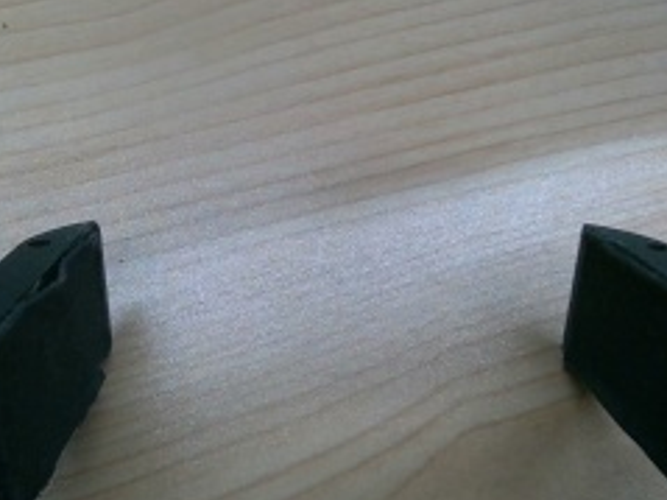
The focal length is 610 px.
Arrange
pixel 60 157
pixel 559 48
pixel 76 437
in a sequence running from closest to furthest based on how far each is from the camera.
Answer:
pixel 76 437 < pixel 60 157 < pixel 559 48

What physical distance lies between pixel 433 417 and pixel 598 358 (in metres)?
0.03

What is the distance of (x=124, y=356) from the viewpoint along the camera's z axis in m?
0.10

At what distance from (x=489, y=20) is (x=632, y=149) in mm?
43

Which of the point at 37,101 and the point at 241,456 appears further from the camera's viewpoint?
the point at 37,101

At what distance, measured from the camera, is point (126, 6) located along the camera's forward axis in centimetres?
13.7

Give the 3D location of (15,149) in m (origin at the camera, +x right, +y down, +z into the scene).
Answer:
(-0.065, -0.020, 0.117)

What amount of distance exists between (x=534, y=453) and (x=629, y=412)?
0.075 feet

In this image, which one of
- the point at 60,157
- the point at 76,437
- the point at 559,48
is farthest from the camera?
the point at 559,48

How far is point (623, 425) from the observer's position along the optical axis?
84 millimetres

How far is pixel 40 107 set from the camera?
0.12 meters

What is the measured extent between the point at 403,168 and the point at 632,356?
57 mm

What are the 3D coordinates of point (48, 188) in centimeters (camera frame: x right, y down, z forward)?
(-5.6, -1.2, 11.4)

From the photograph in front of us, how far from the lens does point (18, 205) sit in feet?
0.37

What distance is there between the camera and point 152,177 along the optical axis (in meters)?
0.12

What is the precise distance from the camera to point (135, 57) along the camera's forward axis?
0.428 ft

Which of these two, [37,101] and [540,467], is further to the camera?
[37,101]

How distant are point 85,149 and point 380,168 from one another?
60mm

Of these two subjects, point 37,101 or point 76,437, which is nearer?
point 76,437

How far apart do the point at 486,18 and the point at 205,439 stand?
0.11m

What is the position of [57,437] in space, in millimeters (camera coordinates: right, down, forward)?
(-34, 23, 72)

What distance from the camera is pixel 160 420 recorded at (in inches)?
3.85

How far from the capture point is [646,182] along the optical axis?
0.416 ft
